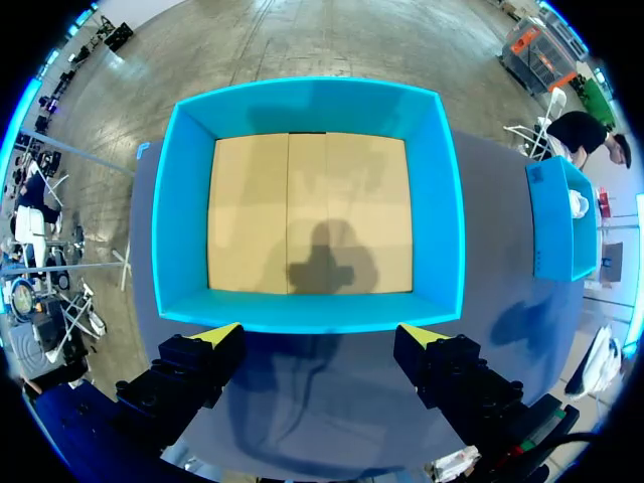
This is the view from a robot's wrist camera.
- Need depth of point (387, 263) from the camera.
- 34.0 centimetres.
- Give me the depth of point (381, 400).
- 34.5 centimetres.
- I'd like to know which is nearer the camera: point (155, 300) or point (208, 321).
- Point (208, 321).
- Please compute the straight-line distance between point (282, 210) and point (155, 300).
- 33.6 centimetres.
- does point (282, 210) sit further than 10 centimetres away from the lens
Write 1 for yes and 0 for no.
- 1
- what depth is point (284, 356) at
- 34.4 centimetres.
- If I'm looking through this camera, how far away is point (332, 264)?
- 34.0 centimetres.
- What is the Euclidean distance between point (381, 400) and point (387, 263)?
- 29.5 centimetres.
